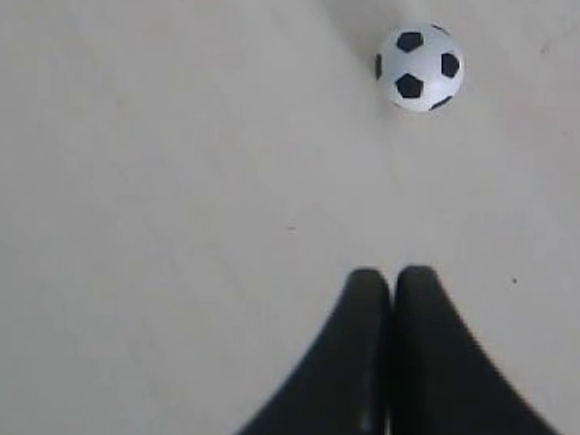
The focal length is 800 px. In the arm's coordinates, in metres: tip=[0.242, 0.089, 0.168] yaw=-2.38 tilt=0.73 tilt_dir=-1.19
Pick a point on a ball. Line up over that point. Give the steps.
Ball: pixel (419, 69)
Spot straight below the gripper: (225, 352)
Error right in the image ~ 0.061 m
Error up in the image ~ 0.103 m
Image right, in the arm's axes = (cos(yaw), sin(yaw)) = (cos(-2.38), sin(-2.38)) = (-0.724, -0.690)
Image up, in the arm's axes = (-sin(yaw), cos(yaw)) = (0.690, -0.724)
Move = error right * image right + error up * image up = 0.061 * (-0.724, -0.690) + 0.103 * (0.690, -0.724) = (0.027, -0.117) m
Target = tip + move = (0.242, 0.089) + (0.027, -0.117) = (0.269, -0.028) m
Length of the move = sqrt(0.027**2 + (-0.117)**2) = 0.120 m
Lined up to begin with (within 0.02 m)? 0.120 >= 0.02, so no
